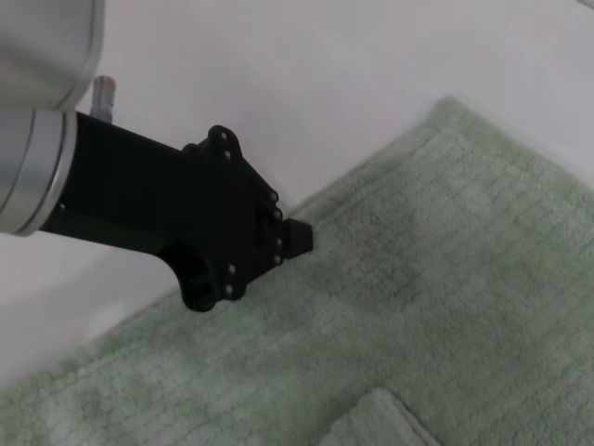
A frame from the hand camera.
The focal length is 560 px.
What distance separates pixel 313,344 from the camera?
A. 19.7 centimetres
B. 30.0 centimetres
B. 30.0 centimetres
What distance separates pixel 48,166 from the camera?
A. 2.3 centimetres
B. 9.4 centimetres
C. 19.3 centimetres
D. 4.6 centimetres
C. 19.3 centimetres
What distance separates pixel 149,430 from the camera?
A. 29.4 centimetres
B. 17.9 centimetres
A. 29.4 centimetres
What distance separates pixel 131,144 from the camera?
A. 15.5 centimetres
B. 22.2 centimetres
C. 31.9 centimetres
B. 22.2 centimetres
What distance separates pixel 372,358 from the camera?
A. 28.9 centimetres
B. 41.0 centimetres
A. 28.9 centimetres
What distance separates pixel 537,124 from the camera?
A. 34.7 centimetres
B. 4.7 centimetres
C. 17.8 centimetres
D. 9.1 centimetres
A. 34.7 centimetres
